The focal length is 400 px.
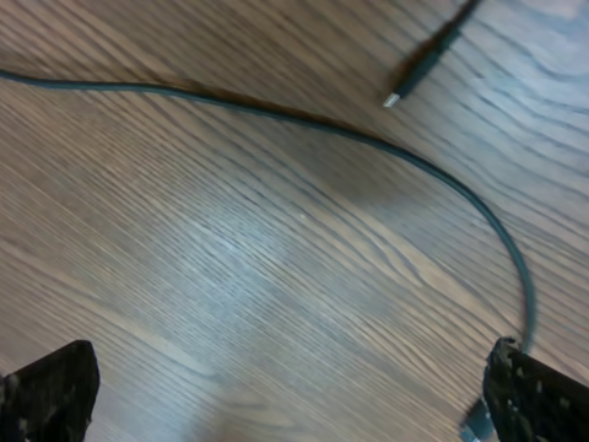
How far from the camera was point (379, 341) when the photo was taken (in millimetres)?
239

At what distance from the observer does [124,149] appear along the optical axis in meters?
0.217

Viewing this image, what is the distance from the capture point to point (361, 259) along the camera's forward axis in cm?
21.9

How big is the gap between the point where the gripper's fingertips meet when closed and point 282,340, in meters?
0.164

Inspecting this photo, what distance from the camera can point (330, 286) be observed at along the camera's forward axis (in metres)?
0.229

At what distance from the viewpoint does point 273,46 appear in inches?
7.13

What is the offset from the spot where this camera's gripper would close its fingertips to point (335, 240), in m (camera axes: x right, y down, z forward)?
(0.024, -0.024, 0.121)

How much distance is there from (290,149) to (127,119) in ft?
0.291

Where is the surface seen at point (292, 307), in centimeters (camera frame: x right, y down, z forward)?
(-0.1, 5.2, 24.1)

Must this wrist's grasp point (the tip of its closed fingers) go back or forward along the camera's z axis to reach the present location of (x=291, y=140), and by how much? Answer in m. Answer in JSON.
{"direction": "forward", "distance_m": 0.103}

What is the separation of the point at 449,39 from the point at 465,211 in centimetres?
8.0

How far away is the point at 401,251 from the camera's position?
0.212m

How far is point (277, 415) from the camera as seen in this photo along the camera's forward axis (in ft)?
0.930

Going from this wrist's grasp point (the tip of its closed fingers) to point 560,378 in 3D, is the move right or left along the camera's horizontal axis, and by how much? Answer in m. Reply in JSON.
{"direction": "right", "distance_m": 0.052}

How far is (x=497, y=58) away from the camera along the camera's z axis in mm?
167

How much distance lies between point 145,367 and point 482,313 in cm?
23.1

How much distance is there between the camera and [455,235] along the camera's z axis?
20.2 centimetres

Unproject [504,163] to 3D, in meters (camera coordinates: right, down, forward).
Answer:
(0.097, -0.026, 0.183)

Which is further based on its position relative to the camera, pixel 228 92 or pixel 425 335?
pixel 425 335

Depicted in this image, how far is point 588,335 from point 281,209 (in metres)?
0.177

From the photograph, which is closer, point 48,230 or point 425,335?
point 425,335

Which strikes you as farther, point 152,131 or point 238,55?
point 152,131

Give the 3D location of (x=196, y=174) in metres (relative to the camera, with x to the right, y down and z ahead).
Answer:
(-0.053, -0.025, 0.216)

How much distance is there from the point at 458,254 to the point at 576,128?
0.252ft

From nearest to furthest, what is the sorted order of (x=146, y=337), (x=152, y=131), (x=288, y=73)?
1. (x=288, y=73)
2. (x=152, y=131)
3. (x=146, y=337)

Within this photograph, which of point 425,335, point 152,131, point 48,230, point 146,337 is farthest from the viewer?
point 146,337

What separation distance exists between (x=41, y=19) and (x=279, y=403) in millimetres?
268
